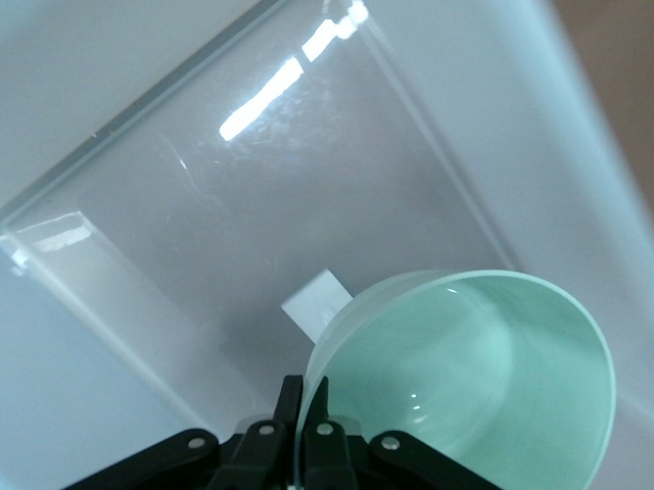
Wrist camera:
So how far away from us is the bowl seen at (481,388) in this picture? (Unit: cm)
Roughly 19.0 cm.
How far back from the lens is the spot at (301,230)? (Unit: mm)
Roughly 210 mm.
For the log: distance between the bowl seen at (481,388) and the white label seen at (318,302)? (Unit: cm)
Roughly 9.4 cm.
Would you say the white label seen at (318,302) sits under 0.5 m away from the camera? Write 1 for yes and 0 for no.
1
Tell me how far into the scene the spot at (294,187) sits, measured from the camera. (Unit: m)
Roughly 0.204 m.
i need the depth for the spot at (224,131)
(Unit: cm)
Roughly 19.3 cm.
